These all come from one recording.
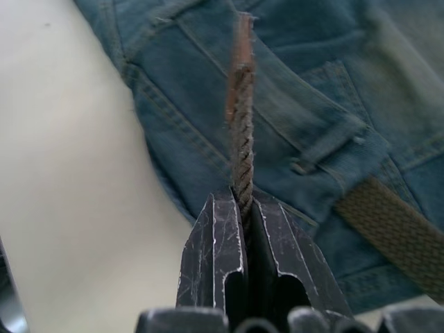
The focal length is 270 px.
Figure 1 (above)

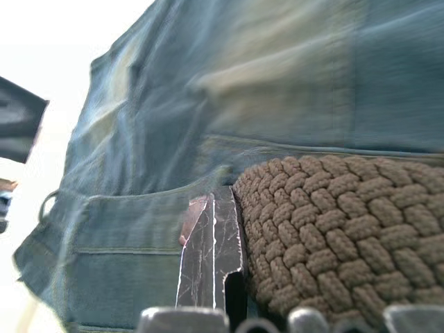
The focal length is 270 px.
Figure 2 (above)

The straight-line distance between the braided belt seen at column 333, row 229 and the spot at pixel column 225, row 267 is 2.6 cm.
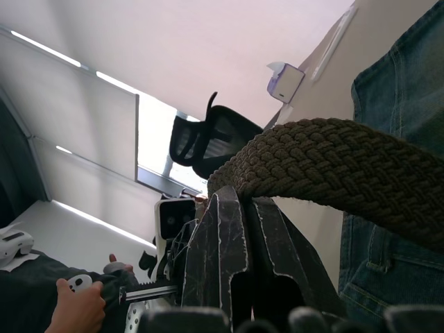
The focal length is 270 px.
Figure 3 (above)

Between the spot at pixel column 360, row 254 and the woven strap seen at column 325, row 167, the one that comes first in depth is the woven strap seen at column 325, row 167.
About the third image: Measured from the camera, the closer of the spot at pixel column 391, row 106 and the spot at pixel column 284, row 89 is the spot at pixel column 391, row 106.
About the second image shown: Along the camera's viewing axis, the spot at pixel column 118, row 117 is 30.8 cm out.
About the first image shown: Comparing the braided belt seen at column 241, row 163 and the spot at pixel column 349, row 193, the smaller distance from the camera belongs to the braided belt seen at column 241, row 163.
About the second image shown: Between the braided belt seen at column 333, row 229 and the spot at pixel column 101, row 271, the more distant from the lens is the spot at pixel column 101, row 271.
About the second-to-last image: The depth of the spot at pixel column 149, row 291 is 14.6 cm.
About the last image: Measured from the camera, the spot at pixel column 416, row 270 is 16.2 cm away.
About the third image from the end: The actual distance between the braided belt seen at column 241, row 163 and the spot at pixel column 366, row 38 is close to 17.9 cm.
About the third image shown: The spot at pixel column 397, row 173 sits 8.0 cm from the camera.
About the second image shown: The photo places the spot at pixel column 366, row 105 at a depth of 10.8 cm.
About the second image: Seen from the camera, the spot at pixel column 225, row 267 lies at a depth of 6.0 cm.
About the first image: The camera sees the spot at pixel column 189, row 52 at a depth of 20.9 cm.
